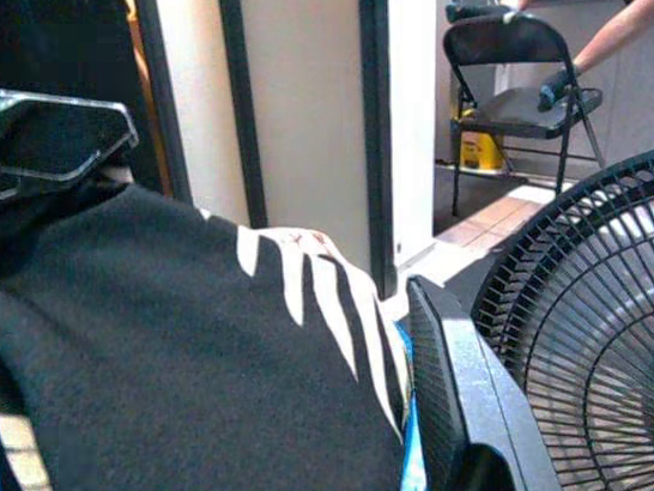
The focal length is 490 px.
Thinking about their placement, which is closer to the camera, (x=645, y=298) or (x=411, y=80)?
(x=645, y=298)

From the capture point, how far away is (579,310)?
0.32 metres

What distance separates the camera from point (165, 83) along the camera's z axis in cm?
80.2

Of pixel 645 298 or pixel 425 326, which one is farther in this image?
pixel 645 298

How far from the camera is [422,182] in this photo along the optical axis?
48.84 inches

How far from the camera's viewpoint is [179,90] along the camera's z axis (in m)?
0.85

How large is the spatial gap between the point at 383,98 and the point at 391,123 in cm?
6.1

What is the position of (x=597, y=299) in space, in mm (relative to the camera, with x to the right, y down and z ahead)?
(174, 35, 312)

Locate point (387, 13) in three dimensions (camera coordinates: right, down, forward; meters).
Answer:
(0.128, -0.492, 1.009)

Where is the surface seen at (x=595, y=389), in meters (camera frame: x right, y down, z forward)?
(0.174, 0.093, 0.317)

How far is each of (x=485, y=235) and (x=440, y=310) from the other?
1540 mm

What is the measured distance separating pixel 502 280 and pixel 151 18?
704 mm

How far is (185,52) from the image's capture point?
2.790ft

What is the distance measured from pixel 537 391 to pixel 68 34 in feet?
1.62

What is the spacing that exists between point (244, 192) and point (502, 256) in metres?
0.78

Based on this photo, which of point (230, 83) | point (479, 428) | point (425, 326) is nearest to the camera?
point (479, 428)

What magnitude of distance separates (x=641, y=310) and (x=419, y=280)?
0.852 ft

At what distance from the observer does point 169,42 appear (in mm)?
821

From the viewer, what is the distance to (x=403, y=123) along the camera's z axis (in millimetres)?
1131

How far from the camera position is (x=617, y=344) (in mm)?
308

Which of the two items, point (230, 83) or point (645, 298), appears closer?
point (645, 298)

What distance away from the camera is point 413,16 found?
3.525ft

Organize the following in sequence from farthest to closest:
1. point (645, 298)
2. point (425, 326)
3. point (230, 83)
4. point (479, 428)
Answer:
point (230, 83) > point (645, 298) > point (425, 326) > point (479, 428)
